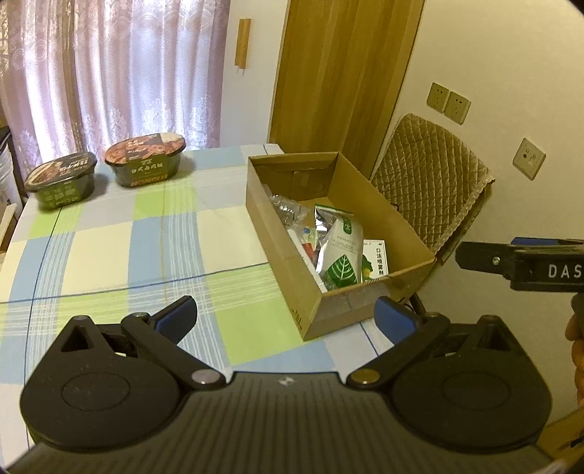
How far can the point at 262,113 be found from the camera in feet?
2.804

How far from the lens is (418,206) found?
84.4cm

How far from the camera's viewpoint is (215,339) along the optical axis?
1.234 feet

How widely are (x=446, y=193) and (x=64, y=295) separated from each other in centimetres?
99.8

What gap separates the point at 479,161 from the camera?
0.619m

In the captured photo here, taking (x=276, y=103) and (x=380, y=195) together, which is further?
(x=276, y=103)

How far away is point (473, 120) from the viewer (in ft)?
2.104

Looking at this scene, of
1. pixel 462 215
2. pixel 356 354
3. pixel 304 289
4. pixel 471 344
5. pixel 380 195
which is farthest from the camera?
pixel 462 215

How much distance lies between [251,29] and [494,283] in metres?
1.235

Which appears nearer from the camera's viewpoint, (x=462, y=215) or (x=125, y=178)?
(x=125, y=178)

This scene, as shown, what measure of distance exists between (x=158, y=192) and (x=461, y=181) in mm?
829

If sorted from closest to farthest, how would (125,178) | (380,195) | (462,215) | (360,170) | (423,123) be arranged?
1. (380,195)
2. (125,178)
3. (462,215)
4. (423,123)
5. (360,170)

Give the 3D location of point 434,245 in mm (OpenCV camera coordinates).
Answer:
(469, 43, 776)

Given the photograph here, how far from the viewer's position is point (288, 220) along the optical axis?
474 millimetres

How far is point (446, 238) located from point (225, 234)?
0.645m

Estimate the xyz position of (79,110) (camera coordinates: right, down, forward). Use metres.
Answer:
(-1.139, -0.671, 1.057)

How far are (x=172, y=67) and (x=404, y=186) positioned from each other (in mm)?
1315

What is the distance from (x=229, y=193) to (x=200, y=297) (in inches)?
11.31

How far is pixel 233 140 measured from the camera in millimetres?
1270

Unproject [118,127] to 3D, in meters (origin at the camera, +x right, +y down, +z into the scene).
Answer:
(-0.976, -0.611, 1.283)

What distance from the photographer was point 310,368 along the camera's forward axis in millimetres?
362

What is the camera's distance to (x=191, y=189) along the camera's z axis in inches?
24.68

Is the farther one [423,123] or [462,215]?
[423,123]
